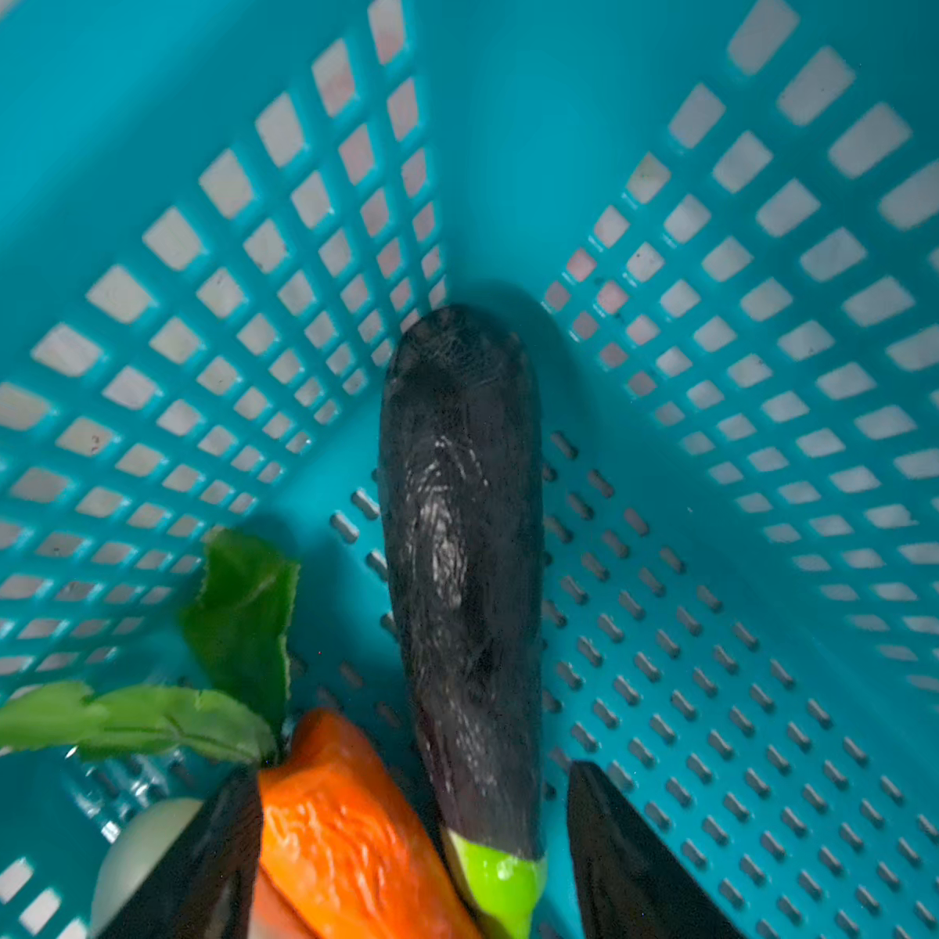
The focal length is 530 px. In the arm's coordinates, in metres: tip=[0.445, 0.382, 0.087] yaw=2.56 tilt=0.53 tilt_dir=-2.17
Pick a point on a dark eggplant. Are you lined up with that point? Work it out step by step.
Dark eggplant: at (462, 500)
Going straight down, the gripper lands at: (397, 687)
Offset right in the picture ~ 0.015 m
Offset up in the picture ~ 0.050 m
Picture right, in the arm's axes = (cos(yaw), sin(yaw)) = (cos(2.56), sin(2.56)) = (-0.836, 0.549)
Picture up, in the arm's axes = (-sin(yaw), cos(yaw)) = (-0.549, -0.836)
Move = offset right * picture right + offset up * picture up = 0.015 * (-0.836, 0.549) + 0.050 * (-0.549, -0.836) = (-0.040, -0.034) m
Goal = tip + move = (0.445, 0.382) + (-0.040, -0.034) = (0.405, 0.348) m
Length of the move = sqrt((-0.040)**2 + (-0.034)**2) = 0.052 m
Lined up (within 0.02 m)? 0.052 >= 0.02, so no
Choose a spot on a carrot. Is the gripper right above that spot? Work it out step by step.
Carrot: at (353, 862)
Going straight down, the gripper lands at: (397, 687)
Offset right in the picture ~ -0.011 m
Offset up in the picture ~ -0.029 m
Picture right, in the arm's axes = (cos(yaw), sin(yaw)) = (cos(2.56), sin(2.56)) = (-0.836, 0.549)
Picture up, in the arm's axes = (-sin(yaw), cos(yaw)) = (-0.549, -0.836)
Move = offset right * picture right + offset up * picture up = -0.011 * (-0.836, 0.549) + (-0.029) * (-0.549, -0.836) = (0.025, 0.018) m
Goal = tip + move = (0.445, 0.382) + (0.025, 0.018) = (0.470, 0.400) m
Length of the move = sqrt(0.025**2 + 0.018**2) = 0.031 m
Lined up (within 0.02 m)? 0.031 >= 0.02, so no
